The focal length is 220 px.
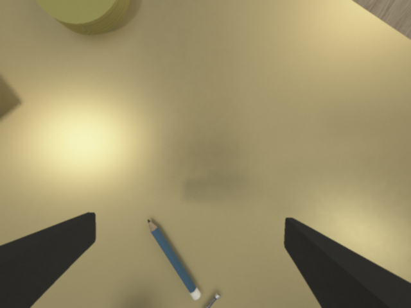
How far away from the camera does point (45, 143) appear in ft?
0.624

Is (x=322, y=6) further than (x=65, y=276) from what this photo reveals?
No

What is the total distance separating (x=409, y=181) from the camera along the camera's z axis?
195 mm

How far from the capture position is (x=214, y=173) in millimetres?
193

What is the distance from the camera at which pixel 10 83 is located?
185 mm

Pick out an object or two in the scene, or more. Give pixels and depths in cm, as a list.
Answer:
- bolt [216, 297]: 19.8 cm
- pencil [174, 261]: 19.3 cm

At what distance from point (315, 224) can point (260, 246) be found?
0.054 meters

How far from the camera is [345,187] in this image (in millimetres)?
195

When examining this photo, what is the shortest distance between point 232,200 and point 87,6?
191 millimetres

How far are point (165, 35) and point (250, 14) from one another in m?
0.073

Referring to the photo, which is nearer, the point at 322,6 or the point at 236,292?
the point at 322,6

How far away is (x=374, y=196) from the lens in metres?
0.196

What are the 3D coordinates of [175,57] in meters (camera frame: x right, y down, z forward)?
(-0.025, -0.082, 0.184)

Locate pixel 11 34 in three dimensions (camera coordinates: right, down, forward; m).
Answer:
(-0.162, -0.100, 0.182)

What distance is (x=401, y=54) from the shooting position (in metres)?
0.184

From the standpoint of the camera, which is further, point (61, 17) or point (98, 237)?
point (98, 237)

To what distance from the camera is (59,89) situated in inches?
7.32

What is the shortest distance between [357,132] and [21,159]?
0.296m
